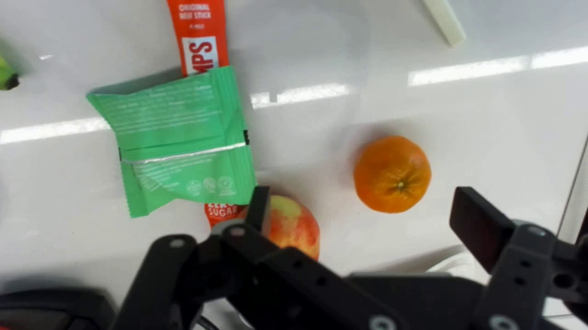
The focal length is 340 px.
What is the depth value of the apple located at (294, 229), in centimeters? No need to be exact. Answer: 22 centimeters
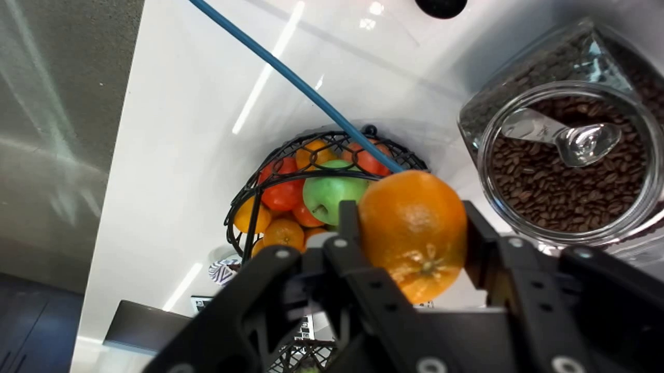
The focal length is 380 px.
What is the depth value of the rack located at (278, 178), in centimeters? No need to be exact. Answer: 41 centimeters
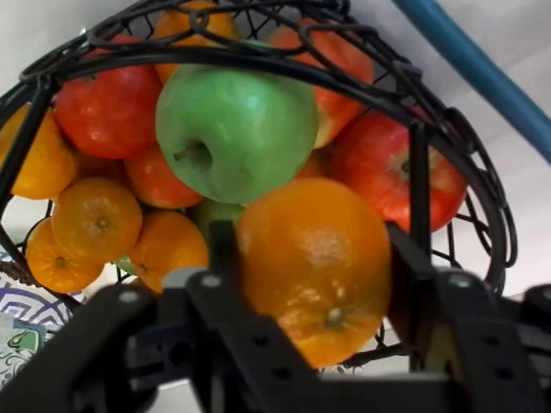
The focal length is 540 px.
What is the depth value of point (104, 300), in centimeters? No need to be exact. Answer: 11 centimeters
